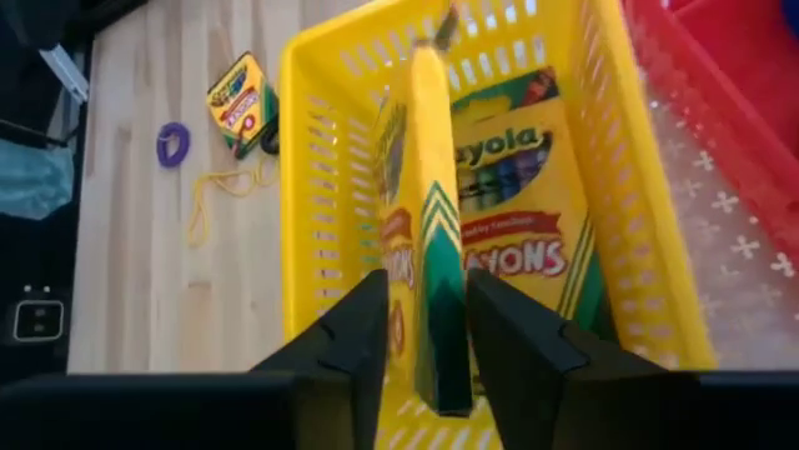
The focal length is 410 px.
Looking at the wrist camera feed, what's the up/down separation between the upright crayon box seen at x=425, y=250 and the gripper's pointing line? In cm, please. Answer: up: 1.3
I need to line up with the upright crayon box seen at x=425, y=250. How far sideways? In cm, please. Answer: left: 0.4
